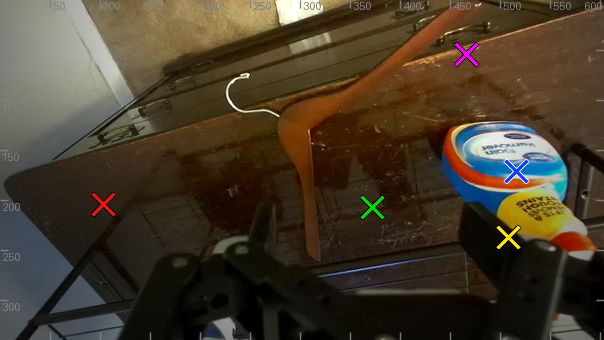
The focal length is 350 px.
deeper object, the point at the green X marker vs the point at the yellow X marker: the point at the green X marker
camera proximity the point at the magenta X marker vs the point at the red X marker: the point at the magenta X marker
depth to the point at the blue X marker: 374 mm
